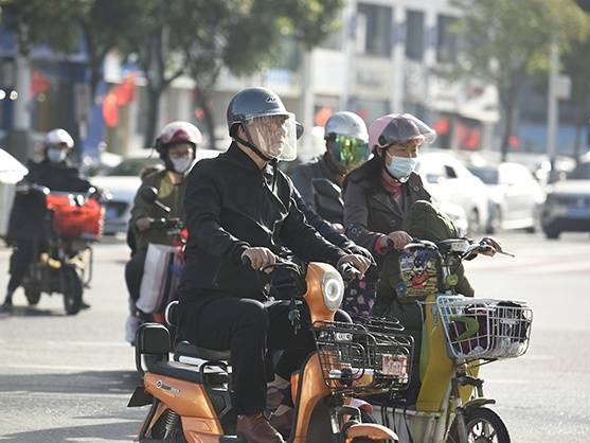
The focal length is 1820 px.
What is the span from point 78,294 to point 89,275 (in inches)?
52.0

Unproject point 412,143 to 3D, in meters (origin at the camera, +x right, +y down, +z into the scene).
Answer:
(0.60, -0.40, 9.24)

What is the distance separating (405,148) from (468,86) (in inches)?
2561

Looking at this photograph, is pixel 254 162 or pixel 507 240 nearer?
pixel 254 162

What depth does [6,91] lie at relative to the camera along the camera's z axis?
73.4ft

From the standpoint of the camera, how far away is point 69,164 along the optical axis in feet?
58.1

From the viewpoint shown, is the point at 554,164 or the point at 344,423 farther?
the point at 554,164

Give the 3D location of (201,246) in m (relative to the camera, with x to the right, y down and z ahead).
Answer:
(-0.38, 0.10, 7.46)

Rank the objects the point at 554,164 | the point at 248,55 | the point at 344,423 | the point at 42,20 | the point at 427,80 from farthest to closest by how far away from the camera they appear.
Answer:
the point at 427,80 > the point at 554,164 > the point at 248,55 > the point at 42,20 > the point at 344,423

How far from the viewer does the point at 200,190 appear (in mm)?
7626

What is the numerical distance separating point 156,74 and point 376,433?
36629mm

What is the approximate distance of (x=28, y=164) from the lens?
17899mm

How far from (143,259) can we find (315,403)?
215 inches

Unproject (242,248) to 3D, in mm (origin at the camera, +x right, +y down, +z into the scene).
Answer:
(-212, 108, 7262)

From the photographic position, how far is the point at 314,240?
7789mm

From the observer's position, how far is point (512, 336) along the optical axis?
25.0 ft

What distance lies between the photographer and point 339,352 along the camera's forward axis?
7089mm

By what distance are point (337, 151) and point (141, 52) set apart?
1158 inches

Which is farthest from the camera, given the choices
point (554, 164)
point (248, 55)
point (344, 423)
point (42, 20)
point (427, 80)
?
point (427, 80)

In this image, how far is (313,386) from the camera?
7.15 meters

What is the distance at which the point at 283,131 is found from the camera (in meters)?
7.75

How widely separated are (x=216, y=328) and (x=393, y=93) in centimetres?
6486

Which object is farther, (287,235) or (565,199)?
(565,199)
